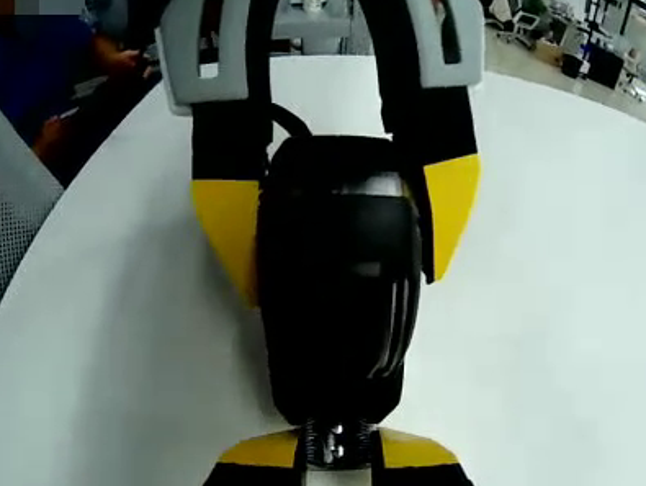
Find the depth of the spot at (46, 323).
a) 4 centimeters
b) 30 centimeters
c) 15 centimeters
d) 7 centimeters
c
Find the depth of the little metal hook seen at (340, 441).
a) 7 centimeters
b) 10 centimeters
b
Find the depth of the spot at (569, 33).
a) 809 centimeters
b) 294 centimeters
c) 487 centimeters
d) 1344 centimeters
b
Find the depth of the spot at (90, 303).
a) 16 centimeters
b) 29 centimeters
a
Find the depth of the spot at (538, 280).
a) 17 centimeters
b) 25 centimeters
a
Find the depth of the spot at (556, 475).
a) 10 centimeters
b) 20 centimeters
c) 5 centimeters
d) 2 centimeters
a
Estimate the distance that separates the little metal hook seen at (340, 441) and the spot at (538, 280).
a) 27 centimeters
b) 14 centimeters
b
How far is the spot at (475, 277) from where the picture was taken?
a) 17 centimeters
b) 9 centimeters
a
